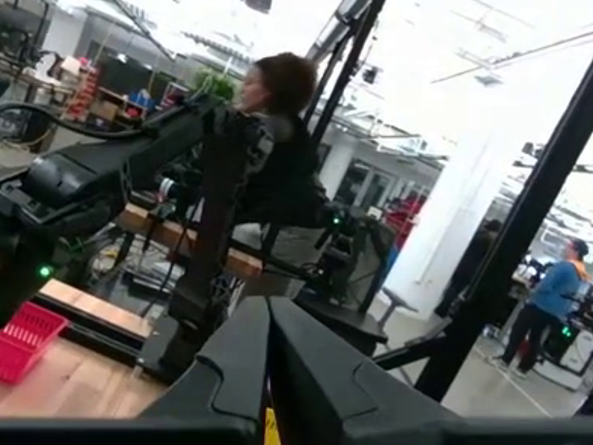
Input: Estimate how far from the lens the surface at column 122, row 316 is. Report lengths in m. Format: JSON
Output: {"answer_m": 0.861}
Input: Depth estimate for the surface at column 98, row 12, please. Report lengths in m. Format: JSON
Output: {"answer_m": 5.017}
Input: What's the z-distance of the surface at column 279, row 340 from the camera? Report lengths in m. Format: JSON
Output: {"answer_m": 0.085}
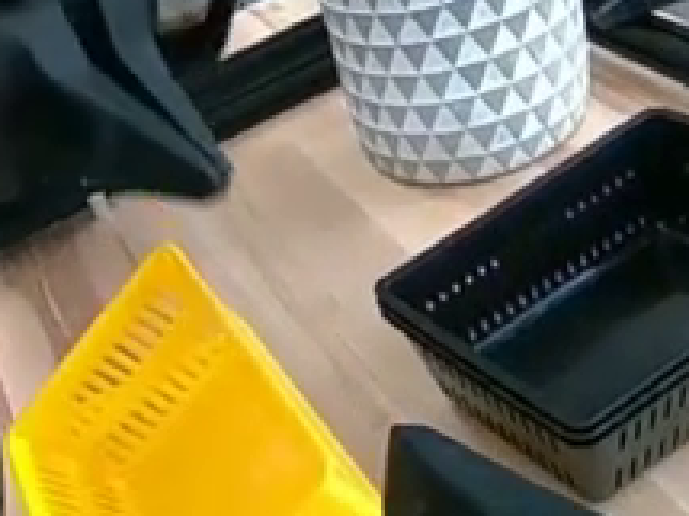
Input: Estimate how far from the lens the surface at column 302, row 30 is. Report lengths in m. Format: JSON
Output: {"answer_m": 0.770}
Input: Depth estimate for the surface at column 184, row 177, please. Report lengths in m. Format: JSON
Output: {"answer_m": 0.307}
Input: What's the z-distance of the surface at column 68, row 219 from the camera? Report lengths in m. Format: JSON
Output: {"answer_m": 0.673}
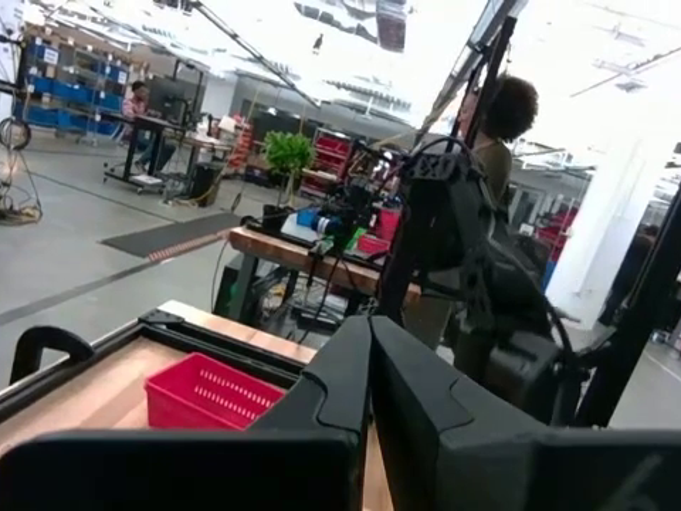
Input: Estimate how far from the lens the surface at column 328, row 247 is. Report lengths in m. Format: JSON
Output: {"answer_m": 1.935}
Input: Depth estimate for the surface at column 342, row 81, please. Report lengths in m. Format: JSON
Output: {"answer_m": 5.349}
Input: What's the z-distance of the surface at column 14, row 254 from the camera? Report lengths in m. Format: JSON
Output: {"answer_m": 3.126}
